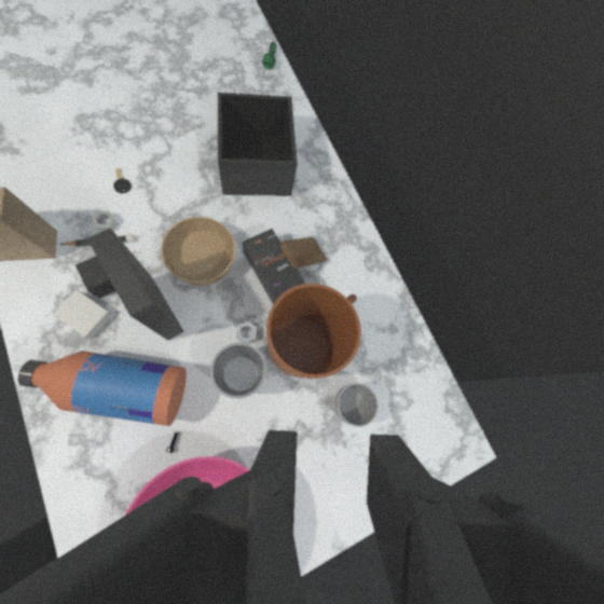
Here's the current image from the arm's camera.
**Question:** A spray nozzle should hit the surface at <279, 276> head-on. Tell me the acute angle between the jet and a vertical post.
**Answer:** approximately 0 degrees

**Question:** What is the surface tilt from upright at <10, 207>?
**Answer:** approximately 0 degrees

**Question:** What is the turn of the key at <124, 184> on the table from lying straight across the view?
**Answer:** approximately 53 degrees

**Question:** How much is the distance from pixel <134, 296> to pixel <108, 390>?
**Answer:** approximately 12.0 cm

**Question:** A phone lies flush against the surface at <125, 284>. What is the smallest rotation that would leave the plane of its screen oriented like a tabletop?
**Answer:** approximately 0 degrees

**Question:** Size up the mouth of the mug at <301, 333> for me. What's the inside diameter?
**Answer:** approximately 9.2 cm

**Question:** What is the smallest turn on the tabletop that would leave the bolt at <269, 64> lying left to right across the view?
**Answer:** approximately 79 degrees

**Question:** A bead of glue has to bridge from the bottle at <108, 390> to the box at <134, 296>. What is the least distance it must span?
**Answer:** approximately 3.2 cm

